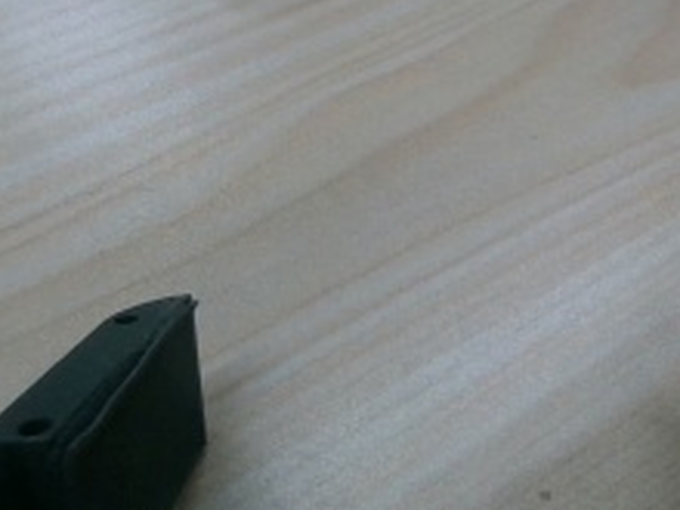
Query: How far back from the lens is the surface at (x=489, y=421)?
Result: About 10.6 centimetres
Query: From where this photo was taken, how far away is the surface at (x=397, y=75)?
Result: About 14.8 centimetres
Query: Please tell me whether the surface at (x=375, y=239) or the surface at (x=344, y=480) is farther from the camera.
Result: The surface at (x=375, y=239)
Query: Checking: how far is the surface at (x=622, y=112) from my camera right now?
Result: About 13.9 centimetres
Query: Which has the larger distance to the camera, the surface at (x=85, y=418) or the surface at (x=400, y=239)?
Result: The surface at (x=400, y=239)
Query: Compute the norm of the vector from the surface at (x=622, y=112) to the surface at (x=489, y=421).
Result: About 7.6 centimetres
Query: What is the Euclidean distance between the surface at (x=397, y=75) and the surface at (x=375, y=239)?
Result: About 4.3 centimetres
